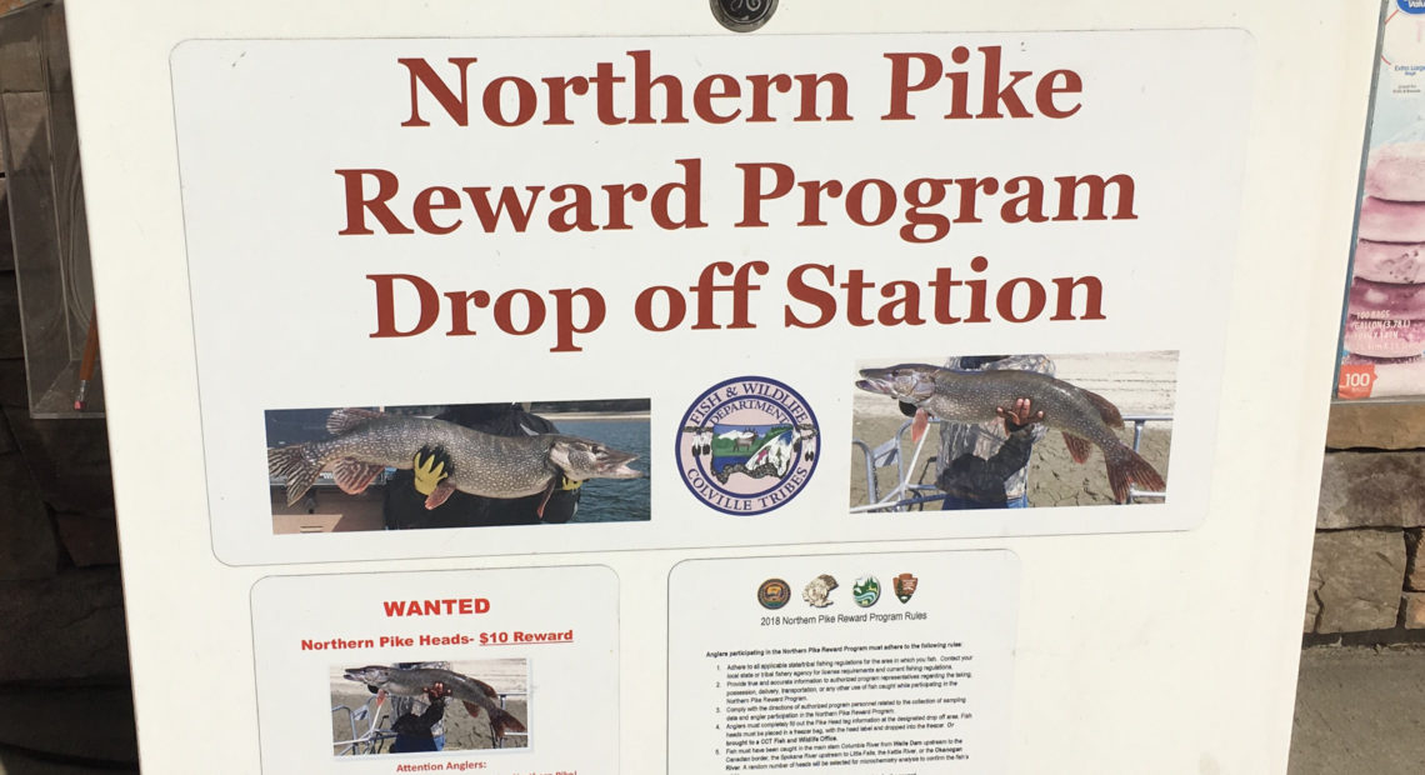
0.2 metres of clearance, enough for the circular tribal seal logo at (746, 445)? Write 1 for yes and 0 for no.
1
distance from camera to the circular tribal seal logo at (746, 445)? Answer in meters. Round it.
1.16
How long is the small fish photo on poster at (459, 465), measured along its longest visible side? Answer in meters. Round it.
0.24
